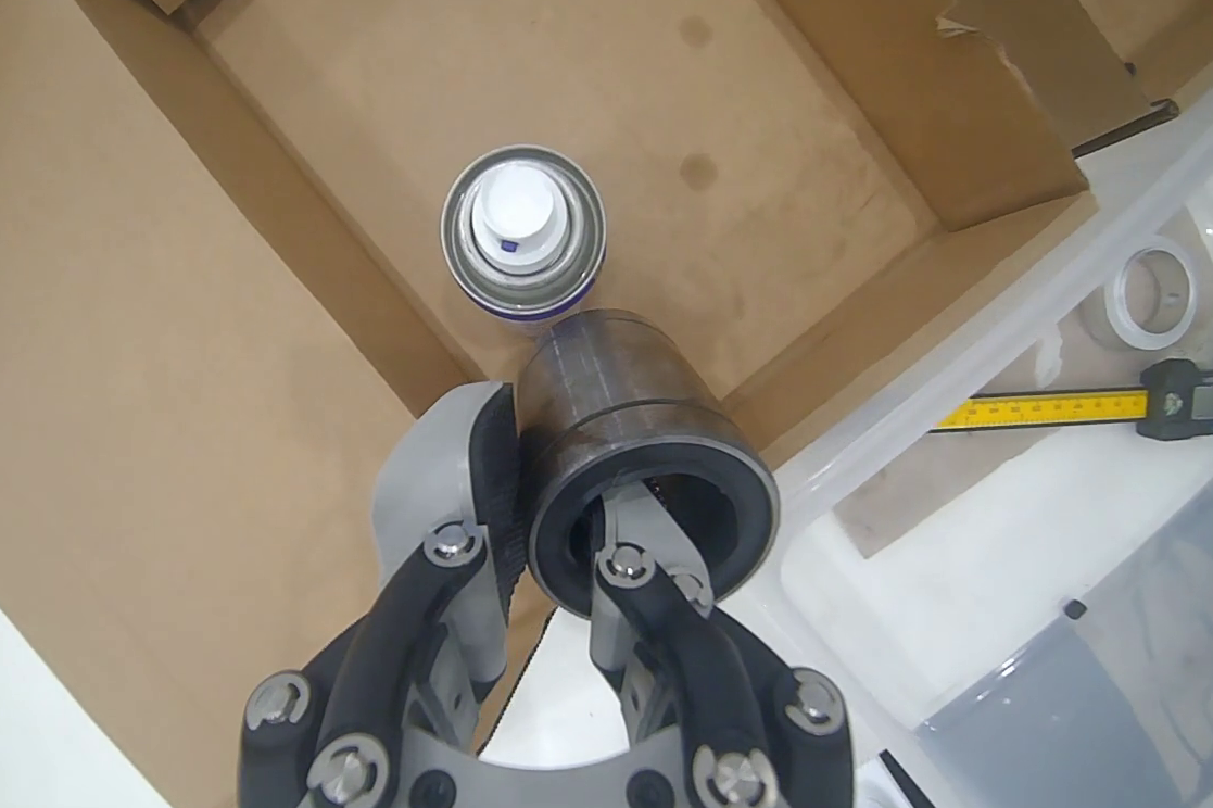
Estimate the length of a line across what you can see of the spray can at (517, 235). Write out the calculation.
Actual span ≈ 4.2 cm
Edge pixels: (441, 235), (605, 235)
Apparent span = 605 − 441 = 164 px
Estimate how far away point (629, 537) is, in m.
0.105
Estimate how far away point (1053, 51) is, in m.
0.163
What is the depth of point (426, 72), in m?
0.219
